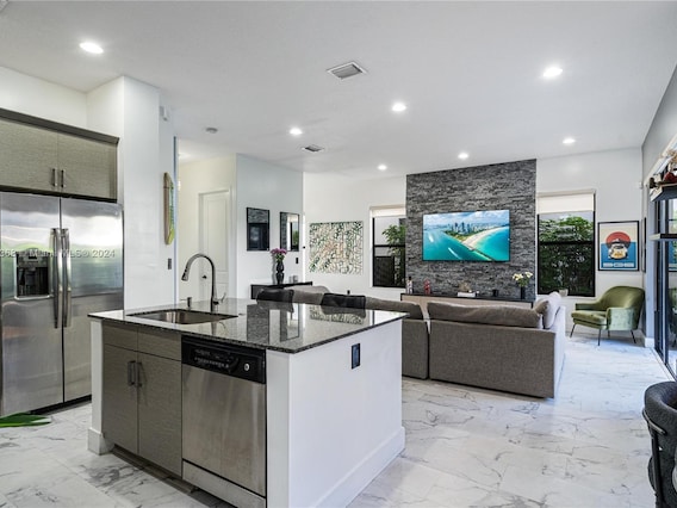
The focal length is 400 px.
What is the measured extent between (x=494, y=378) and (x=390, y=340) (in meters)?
1.82

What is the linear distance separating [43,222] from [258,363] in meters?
2.53

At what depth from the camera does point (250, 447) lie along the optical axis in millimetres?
1861

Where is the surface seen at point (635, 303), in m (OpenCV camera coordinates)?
(4.21, 0.70, 5.67)

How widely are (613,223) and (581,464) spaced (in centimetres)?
494

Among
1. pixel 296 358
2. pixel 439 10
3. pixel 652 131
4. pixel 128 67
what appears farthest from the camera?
pixel 652 131

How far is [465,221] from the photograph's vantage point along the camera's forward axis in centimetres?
747

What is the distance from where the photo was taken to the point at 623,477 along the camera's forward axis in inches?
91.7

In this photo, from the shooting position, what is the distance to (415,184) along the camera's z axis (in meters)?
8.10

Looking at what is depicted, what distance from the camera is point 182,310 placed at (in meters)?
2.83

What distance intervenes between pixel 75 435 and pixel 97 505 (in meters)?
1.01

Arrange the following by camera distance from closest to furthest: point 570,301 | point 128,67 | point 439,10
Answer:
point 439,10 → point 128,67 → point 570,301

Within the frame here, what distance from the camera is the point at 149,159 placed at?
153 inches

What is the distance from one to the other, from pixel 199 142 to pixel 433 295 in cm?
472

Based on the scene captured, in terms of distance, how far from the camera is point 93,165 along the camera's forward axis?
3598 millimetres

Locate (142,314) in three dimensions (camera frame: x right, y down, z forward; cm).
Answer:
(-130, 40, 269)

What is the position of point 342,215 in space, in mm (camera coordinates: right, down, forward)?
(95, -879, 9156)

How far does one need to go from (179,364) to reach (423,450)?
1651mm

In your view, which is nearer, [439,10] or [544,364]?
[439,10]

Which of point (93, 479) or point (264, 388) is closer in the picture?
point (264, 388)

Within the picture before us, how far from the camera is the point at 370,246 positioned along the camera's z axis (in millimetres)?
8805

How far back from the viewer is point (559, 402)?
3526 mm

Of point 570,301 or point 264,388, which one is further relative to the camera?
point 570,301
